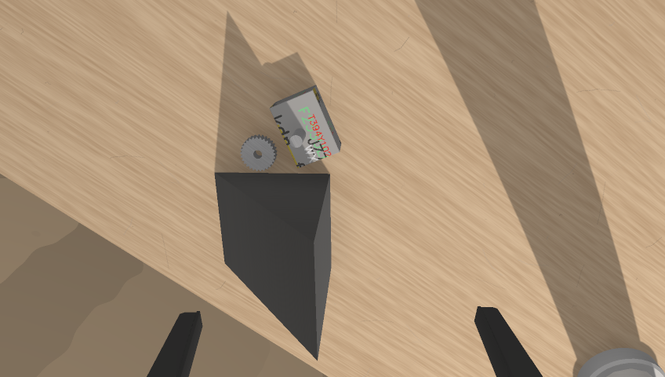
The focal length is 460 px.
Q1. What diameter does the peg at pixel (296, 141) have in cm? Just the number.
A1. 1.1

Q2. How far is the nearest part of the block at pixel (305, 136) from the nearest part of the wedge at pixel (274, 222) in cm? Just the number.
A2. 1.5

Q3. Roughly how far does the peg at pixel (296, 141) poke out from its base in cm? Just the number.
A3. 2.4

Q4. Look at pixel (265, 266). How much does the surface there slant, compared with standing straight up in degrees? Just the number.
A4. 39

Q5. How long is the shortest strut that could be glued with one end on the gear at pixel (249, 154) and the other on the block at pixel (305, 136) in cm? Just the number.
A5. 1.8

